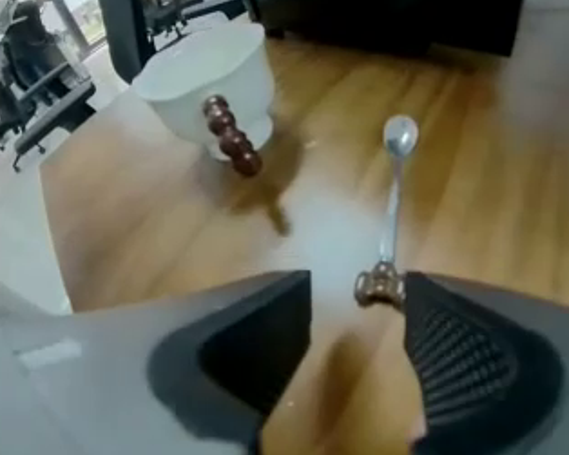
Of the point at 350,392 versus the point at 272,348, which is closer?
the point at 272,348

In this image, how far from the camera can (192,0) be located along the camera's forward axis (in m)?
1.932

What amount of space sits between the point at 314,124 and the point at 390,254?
13.3cm

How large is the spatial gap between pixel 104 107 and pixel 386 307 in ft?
1.597

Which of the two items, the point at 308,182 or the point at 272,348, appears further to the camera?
the point at 308,182

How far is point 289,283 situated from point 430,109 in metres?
0.184

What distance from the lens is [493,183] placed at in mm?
143

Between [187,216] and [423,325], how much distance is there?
0.590 ft

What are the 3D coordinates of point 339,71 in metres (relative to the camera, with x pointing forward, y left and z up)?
(0.253, -0.054, 0.164)

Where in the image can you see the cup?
[196, 82]

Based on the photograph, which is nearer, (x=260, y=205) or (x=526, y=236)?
(x=526, y=236)

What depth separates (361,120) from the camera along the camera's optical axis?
0.683 feet

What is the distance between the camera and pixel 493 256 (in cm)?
12.7

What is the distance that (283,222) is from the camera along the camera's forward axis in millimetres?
188

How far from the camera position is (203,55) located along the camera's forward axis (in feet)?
0.686

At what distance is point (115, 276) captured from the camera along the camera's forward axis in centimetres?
21.4

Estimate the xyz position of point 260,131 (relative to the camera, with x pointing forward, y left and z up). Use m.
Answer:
(0.223, 0.023, 0.079)

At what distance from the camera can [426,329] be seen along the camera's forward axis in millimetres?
103
